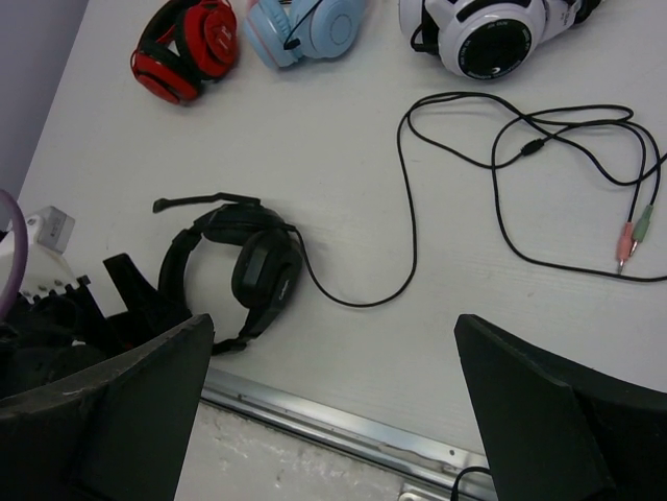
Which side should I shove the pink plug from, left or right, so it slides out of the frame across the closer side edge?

left

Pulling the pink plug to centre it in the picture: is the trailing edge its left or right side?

right

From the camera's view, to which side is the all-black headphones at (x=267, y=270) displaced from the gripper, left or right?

left

